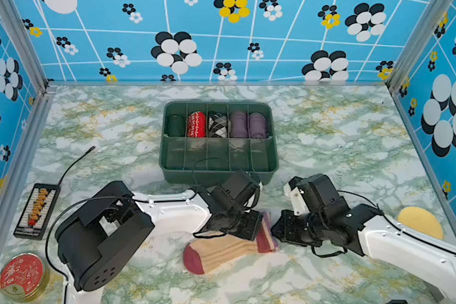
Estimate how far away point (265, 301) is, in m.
0.81
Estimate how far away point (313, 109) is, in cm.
115.8
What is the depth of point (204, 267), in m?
0.84
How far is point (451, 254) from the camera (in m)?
0.49
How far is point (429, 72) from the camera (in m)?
1.08
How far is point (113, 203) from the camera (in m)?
0.51
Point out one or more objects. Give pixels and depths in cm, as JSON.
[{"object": "dark green rolled sock", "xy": [176, 123], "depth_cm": 105.7}, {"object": "green plastic organizer tray", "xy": [239, 160], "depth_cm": 104.4}, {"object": "red rolled sock", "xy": [197, 121], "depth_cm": 105.4}, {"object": "dark purple rolled sock", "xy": [257, 122], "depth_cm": 104.2}, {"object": "black white argyle rolled sock", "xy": [217, 122], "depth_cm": 104.0}]
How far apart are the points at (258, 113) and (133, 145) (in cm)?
37.4
